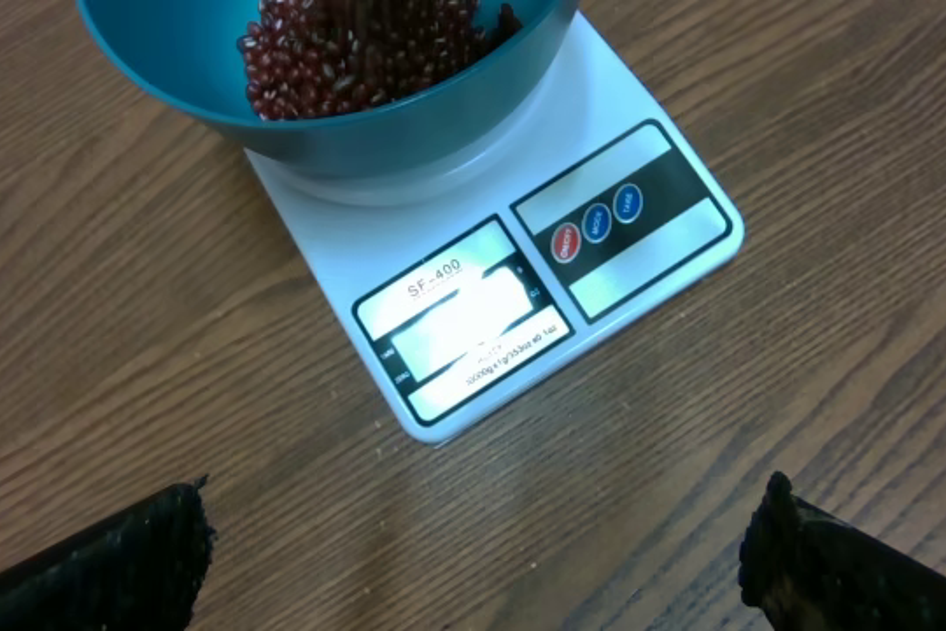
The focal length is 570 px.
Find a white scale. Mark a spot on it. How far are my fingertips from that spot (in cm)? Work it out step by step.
Where the fingertips would meet: at (482, 518), depth ≈ 9.5 cm
White scale: at (491, 256), depth ≈ 21.9 cm
Ahead = object depth − fingertip depth = 21.9 − 9.5 = 12.4 cm
Right of the fingertips ≈ 0.2 cm
Down from the fingertips ≈ -5.7 cm
Total distance = √(ahead² + right² + down²) = √(12.4² + 0.2² + (-5.7)²) = 13.6 cm
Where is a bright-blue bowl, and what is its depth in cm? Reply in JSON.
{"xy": [167, 37], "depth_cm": 19.7}
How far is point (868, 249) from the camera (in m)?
0.22
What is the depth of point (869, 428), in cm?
20.7
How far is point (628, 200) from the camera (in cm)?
22.0
